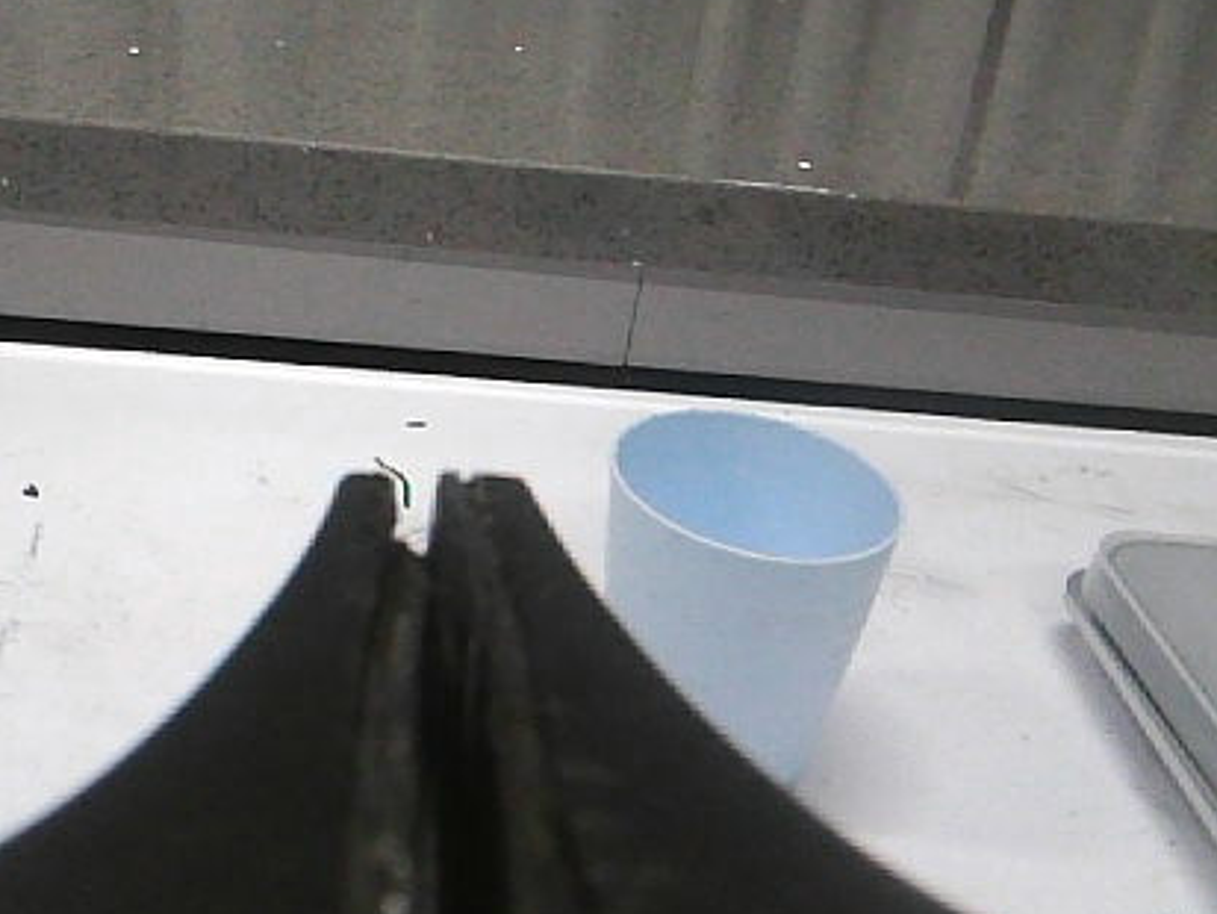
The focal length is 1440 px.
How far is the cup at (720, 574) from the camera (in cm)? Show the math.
Physical span ≈ 6.7 cm
Edges: (608, 530), (859, 630)
Span in pixels = √((859 − 608)² + (630 − 530)²) = 270 px
Depth = focal length × physical span ÷ span in pixels = 1440 × 6.7 ÷ 270 = 35.7 cm
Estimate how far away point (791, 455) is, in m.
0.41
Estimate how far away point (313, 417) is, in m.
0.56
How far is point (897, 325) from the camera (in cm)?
60.8
